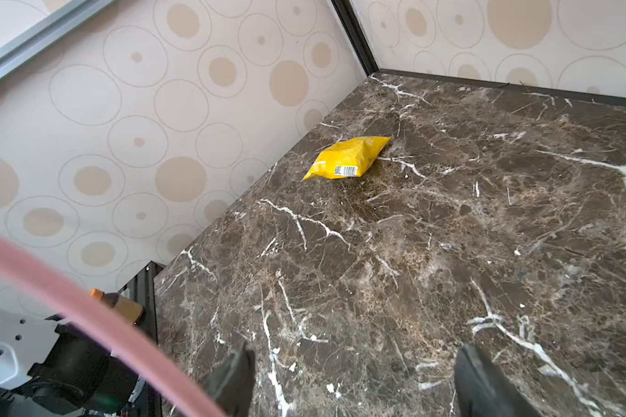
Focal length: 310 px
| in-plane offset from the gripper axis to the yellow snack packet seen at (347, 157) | 0.8 cm to the left, 10.6 cm down |
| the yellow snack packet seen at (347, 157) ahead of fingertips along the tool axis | 42.2 cm |
